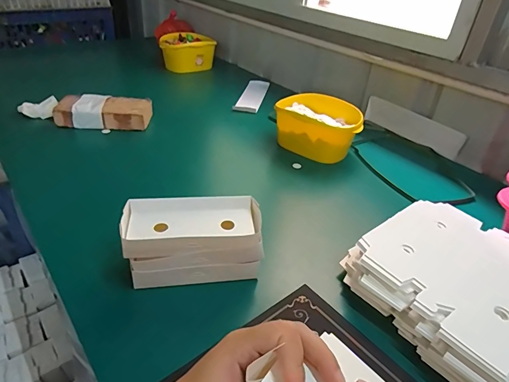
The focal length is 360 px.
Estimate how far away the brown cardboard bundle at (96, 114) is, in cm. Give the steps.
Edges: (52, 109), (152, 115)
Real size ≈ 26.8 cm
Apparent size = √((152 - 52)² + (115 - 109)²) = 100 px
Depth = focal length × real size / apparent size = 360 × 26.8 / 100 = 96.5 cm
